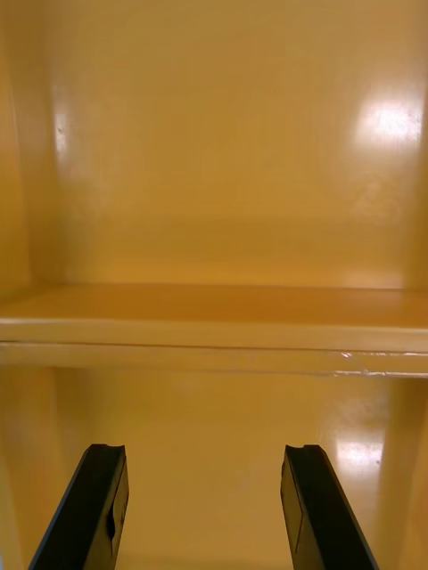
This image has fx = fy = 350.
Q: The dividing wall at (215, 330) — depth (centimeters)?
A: 20.2 centimetres.
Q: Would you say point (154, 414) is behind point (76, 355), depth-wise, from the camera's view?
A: Yes.
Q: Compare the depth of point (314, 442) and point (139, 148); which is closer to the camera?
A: Point (139, 148).
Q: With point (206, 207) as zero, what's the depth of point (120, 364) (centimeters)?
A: -3.7 centimetres.
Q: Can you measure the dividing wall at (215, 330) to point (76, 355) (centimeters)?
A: 8.5 centimetres.
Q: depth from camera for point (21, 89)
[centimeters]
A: 23.4 centimetres.
